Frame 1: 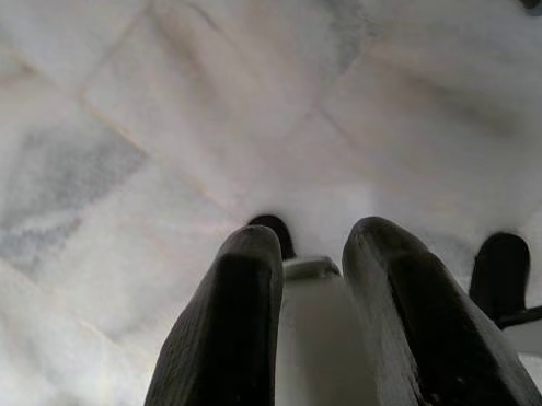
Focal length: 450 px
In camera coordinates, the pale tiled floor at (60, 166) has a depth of 657 mm.
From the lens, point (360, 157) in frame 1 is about 633 mm away.
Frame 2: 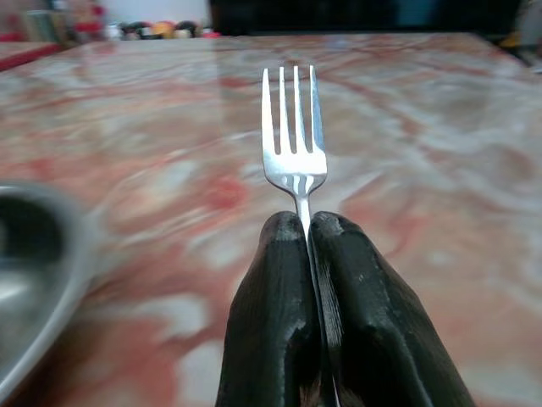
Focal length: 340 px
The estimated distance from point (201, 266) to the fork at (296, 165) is 99 mm.
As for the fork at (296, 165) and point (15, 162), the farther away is point (15, 162).
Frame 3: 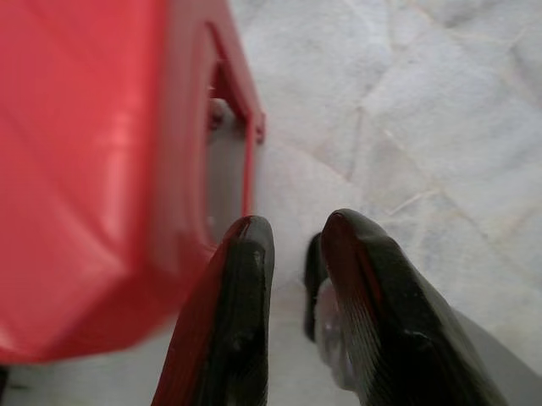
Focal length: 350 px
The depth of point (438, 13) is 709 mm.
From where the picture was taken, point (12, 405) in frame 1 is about 661 mm away.
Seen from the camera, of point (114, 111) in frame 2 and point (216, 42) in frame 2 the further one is point (216, 42) in frame 2.
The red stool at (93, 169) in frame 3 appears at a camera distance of 156 mm.
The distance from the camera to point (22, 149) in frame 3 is 157 mm.
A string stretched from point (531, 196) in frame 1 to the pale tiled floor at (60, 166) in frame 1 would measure 676 mm.
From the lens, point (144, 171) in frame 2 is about 291 mm away.
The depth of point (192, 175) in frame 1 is 647 mm.
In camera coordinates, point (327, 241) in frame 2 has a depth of 77 mm.
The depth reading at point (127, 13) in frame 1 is 655 mm.
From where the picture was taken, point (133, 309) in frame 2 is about 175 mm away.
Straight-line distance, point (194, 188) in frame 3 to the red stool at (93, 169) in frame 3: 84 mm.
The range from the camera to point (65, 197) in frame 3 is 153 mm.
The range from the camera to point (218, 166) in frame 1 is 645 mm.
